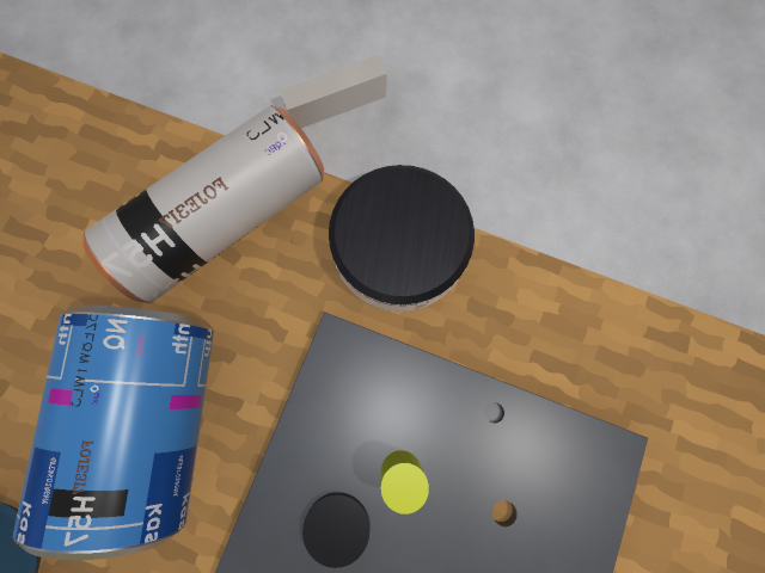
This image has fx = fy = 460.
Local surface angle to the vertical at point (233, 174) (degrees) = 74
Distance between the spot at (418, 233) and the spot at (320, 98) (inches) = 4.4
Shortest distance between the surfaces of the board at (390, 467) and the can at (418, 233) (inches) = 0.6
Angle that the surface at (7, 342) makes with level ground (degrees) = 0
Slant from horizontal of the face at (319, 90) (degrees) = 1
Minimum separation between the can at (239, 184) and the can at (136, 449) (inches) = 0.3
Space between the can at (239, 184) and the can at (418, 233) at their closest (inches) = 0.7
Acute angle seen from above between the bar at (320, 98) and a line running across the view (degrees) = 23
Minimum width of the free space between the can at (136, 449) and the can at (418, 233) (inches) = 3.0
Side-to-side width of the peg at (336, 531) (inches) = 1.4
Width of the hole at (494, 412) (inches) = 0.5
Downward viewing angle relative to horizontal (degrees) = 78
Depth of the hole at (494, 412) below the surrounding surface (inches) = 0.2
